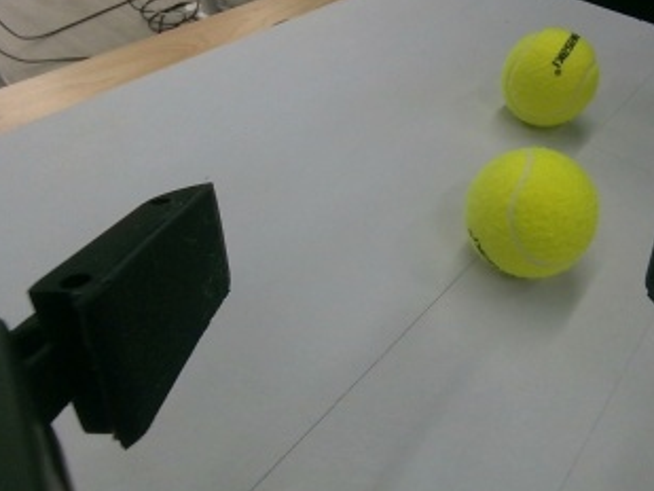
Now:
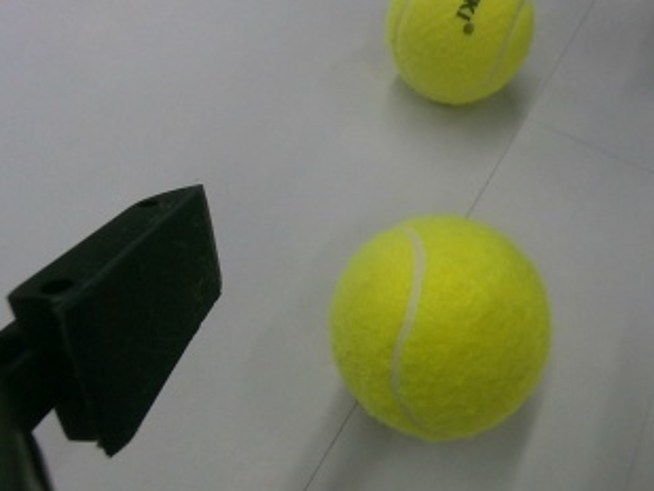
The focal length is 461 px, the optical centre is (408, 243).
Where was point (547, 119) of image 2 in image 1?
[602, 146]
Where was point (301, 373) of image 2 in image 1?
[429, 252]
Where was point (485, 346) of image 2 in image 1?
[562, 203]
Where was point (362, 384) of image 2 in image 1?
[486, 224]
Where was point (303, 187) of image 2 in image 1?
[434, 158]
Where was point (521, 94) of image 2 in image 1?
[585, 128]
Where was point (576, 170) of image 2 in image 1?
[620, 177]
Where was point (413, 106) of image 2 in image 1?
[510, 126]
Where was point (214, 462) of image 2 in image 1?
[373, 285]
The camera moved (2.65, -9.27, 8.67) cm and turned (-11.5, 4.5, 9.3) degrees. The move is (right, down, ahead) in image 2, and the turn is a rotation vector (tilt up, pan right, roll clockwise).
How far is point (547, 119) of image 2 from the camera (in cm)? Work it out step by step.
In image 1: (602, 146)
Lens distortion: small
Corrected for the turn = (602, 146) rotated by (11.5, -4.5, -9.3) degrees = (546, 19)
Parallax in y = 19 − 119 = -100 px
Pixels from centre = 19 − 243 = -224 px
Depth = (focal length × move down − pixels from centre × move ahead) ÷ parallax = (461 × (-9.27) − (-224) × 8.67) ÷ (-100) = (-4273.47 − (-1942.08)) ÷ (-100) = -2331.39 ÷ (-100) = 23.3 cm
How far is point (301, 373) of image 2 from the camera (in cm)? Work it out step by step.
In image 1: (429, 252)
Lens distortion: small
Corrected for the turn = (429, 252) rotated by (11.5, -4.5, -9.3) degrees = (386, 158)
Parallax in y = 158 − 373 = -215 px
Pixels from centre = 158 − 243 = -85 px
Depth = (focal length × move down − pixels from centre × move ahead) ÷ parallax = (461 × (-9.27) − (-85) × 8.67) ÷ (-215) = (-4273.47 − (-736.95)) ÷ (-215) = -3536.52 ÷ (-215) = 16.4 cm
